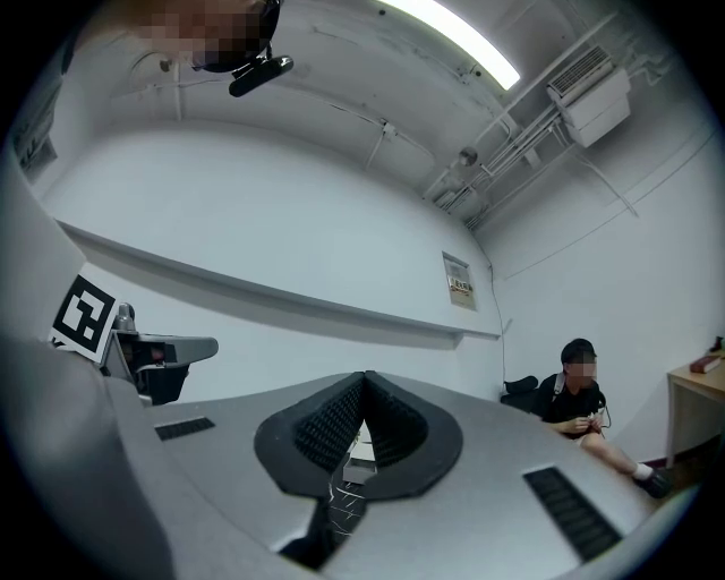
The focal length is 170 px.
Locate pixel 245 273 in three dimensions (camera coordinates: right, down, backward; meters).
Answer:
(-0.579, -0.071, -0.738)

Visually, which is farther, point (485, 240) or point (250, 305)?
point (485, 240)

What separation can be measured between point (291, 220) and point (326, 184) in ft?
1.717

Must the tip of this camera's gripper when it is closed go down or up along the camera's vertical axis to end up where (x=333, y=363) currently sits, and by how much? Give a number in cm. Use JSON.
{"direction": "down", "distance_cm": 37.1}

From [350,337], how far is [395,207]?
1.227 m

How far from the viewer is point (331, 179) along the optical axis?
1.289m

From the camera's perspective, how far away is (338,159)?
1471 millimetres

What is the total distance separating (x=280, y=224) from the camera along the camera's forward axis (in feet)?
3.032

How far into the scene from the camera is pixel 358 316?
1096 millimetres

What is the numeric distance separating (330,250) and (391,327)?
0.662m

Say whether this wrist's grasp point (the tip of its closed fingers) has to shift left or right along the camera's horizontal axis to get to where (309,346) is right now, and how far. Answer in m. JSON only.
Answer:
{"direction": "left", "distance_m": 0.290}

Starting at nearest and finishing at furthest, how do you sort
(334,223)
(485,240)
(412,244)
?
(334,223)
(412,244)
(485,240)

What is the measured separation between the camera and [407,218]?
1532 millimetres

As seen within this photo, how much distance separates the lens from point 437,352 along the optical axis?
50.36 inches

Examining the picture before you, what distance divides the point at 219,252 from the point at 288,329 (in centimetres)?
54.7

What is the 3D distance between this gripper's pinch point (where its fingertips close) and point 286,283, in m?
0.807

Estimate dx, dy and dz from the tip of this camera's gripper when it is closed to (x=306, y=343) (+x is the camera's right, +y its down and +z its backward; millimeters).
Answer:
(-309, 254, -784)

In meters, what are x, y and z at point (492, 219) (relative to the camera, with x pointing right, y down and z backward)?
(1.802, -0.969, -1.978)

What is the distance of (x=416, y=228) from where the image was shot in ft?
5.004

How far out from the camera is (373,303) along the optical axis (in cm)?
99.5

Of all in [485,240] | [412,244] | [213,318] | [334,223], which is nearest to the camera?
[213,318]

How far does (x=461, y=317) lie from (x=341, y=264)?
1.079m

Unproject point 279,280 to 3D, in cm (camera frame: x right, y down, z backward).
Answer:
(-42.3, -3.9, -80.4)

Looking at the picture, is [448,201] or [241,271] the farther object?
[448,201]

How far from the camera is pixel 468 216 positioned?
211.5 cm

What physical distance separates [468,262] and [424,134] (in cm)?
152.5

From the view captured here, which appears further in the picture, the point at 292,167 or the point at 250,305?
the point at 292,167
